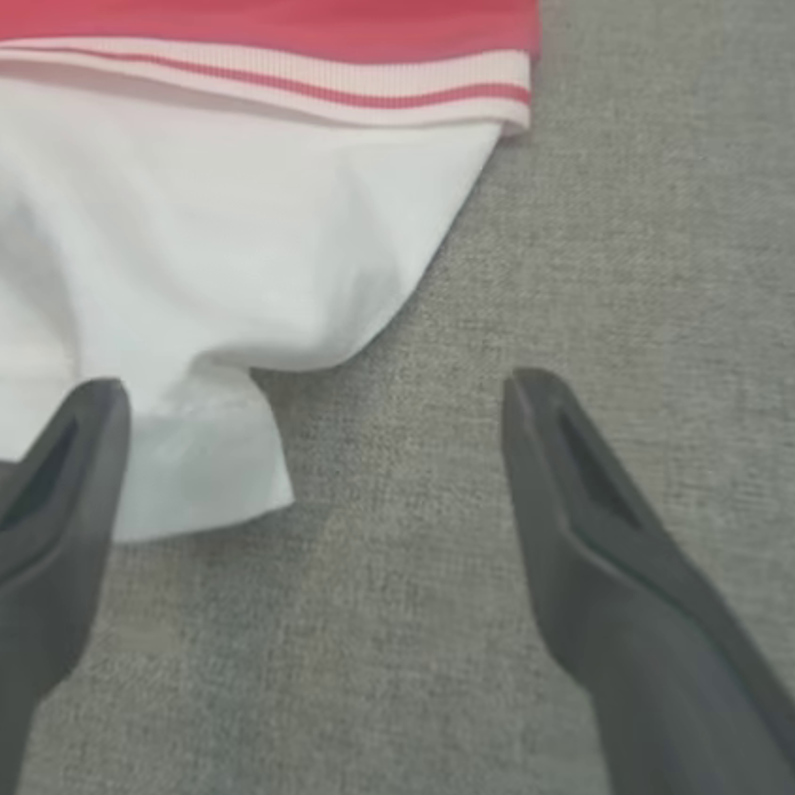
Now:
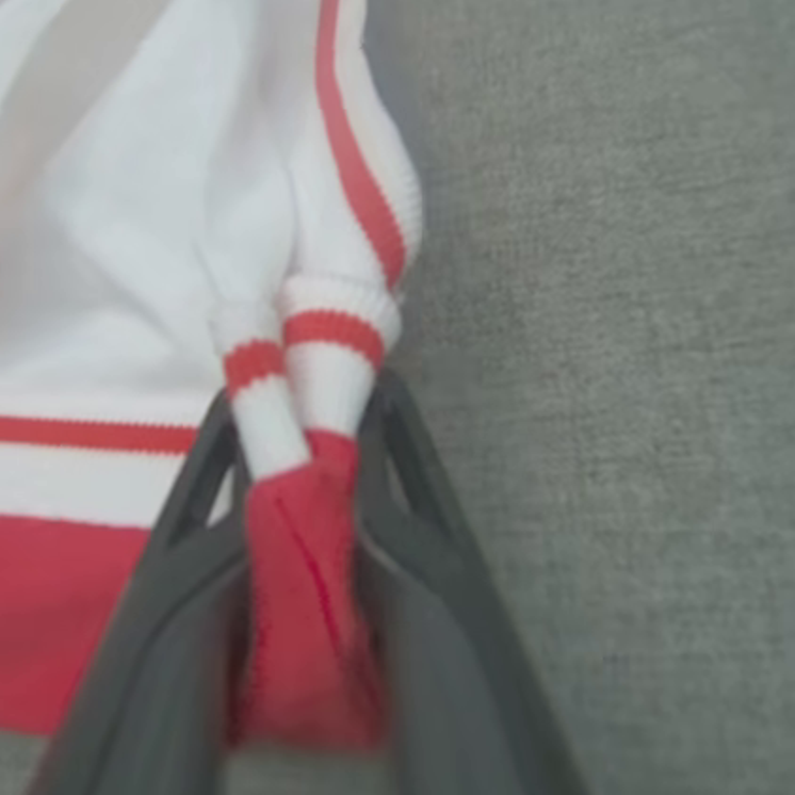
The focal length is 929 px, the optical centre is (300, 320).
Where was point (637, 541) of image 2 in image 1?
[710, 554]
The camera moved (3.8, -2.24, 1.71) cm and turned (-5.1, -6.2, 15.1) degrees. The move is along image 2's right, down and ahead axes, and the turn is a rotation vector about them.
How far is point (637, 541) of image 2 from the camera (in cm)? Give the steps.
Match in image 1: (710, 554)
Lens distortion: small
Corrected for the turn = (710, 554) rotated by (5.1, 6.2, -15.1) degrees = (868, 347)
Shift in x = 868 - 637 = 231 px
Pixels from centre = 868 - 300 = 568 px
Depth = (focal length × move right - pixels from centre × move ahead) / shift = (929 × 3.8 - 568 × 1.71) / 231 = (3530.2 - 971.28) / 231 = 2558.92 / 231 = 11.1 cm
